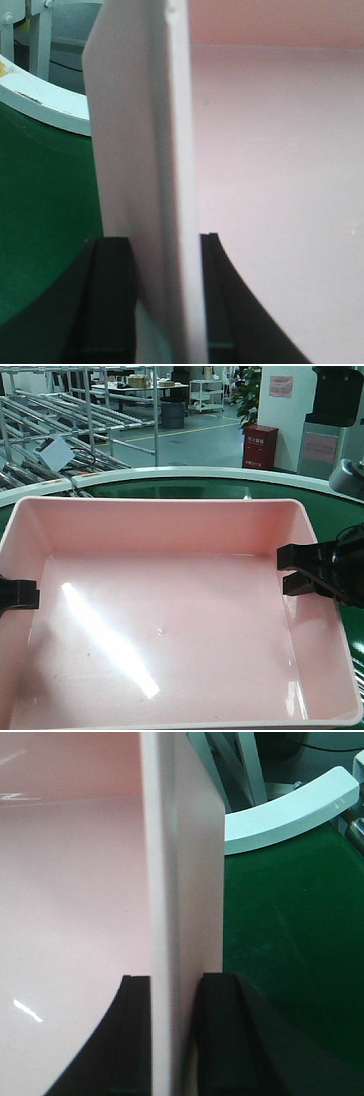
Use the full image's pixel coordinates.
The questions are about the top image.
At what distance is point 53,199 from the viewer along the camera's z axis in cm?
42.9

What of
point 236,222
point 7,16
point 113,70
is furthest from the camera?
point 7,16

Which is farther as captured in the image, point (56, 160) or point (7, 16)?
point (7, 16)

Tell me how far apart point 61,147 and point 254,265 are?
1.100 ft

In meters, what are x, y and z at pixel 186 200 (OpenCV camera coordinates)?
(0.001, 0.004, 0.080)

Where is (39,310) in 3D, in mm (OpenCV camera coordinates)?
(-29, 26, 75)

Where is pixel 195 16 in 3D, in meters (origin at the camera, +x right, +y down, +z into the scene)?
(0.007, -0.087, 0.195)

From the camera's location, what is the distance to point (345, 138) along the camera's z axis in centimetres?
24.5

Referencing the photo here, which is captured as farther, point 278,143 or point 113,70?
point 278,143

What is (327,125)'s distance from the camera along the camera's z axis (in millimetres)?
239

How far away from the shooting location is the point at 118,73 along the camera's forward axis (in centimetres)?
11.5

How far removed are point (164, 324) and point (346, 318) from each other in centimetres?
16.8

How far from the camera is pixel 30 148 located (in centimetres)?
45.3

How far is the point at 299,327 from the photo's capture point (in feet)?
0.694

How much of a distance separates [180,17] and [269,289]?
168 mm

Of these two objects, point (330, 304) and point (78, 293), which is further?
point (330, 304)

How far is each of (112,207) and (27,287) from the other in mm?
268

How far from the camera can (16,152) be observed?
0.444m

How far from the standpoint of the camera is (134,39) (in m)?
0.097

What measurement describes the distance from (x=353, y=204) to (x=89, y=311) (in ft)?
0.669

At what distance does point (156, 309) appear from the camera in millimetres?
95

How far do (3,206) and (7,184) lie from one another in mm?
28

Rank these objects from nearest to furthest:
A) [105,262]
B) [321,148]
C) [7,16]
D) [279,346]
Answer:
[279,346] < [105,262] < [321,148] < [7,16]
